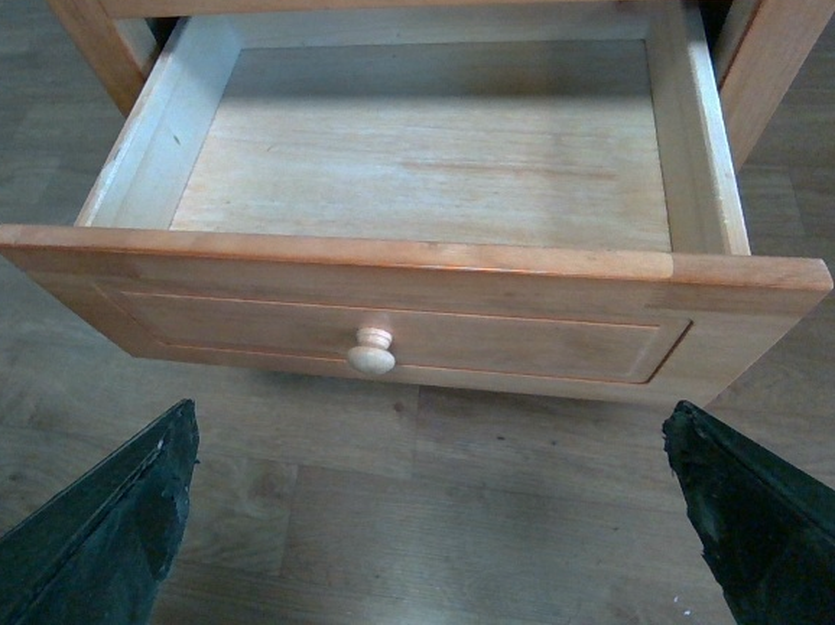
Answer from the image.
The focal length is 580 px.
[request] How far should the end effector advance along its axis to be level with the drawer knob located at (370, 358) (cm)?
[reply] Approx. 15.8 centimeters.
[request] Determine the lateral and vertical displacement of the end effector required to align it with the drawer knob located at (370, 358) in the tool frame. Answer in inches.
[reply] Left: 0.4 inches / down: 4.3 inches.
